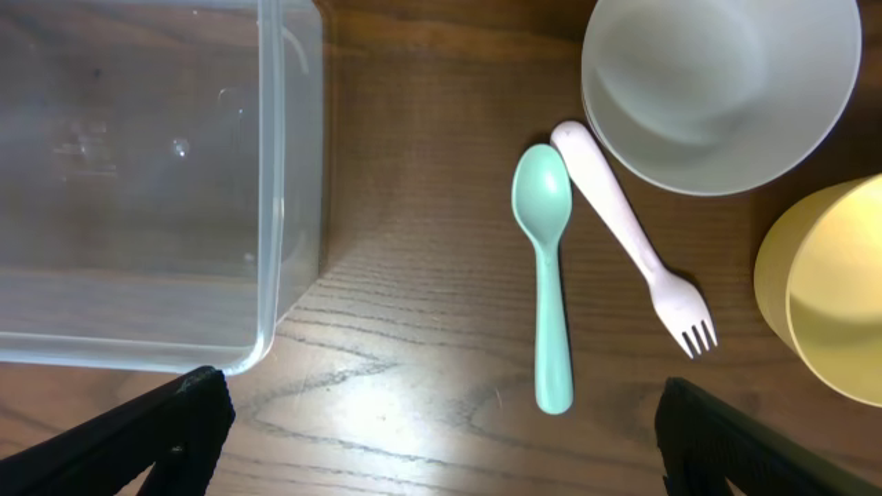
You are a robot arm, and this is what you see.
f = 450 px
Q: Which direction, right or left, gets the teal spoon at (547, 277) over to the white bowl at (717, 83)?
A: Right
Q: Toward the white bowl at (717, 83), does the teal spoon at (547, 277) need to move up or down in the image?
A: Up
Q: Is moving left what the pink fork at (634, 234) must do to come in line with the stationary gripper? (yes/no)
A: Yes
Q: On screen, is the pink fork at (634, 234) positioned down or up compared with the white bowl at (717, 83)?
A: Down
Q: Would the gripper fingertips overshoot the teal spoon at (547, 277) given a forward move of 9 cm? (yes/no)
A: No
